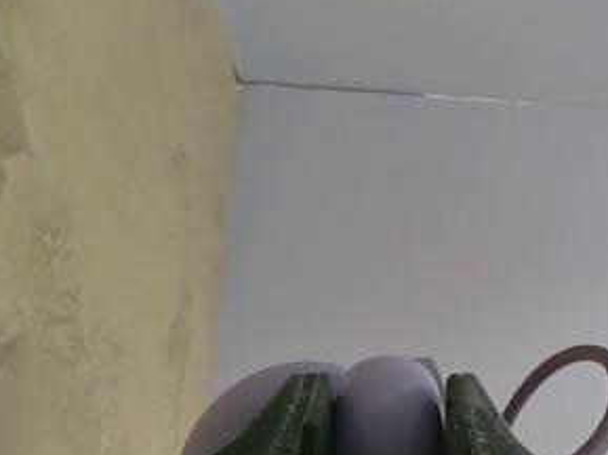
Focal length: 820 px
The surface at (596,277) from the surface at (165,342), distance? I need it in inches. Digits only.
19.0
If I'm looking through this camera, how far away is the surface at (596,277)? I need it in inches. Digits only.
33.8
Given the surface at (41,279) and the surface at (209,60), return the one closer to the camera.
surface at (41,279)
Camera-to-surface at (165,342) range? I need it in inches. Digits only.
24.5
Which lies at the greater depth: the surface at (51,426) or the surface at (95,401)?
surface at (95,401)
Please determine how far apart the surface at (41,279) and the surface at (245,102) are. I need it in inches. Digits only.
22.8
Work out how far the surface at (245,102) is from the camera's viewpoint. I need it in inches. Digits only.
36.9
